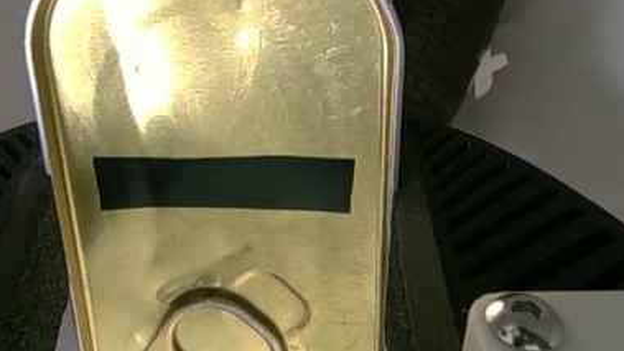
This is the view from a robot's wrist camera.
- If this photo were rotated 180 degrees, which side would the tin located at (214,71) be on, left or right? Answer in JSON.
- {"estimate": "right"}
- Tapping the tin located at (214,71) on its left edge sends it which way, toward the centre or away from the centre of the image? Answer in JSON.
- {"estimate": "toward the centre"}
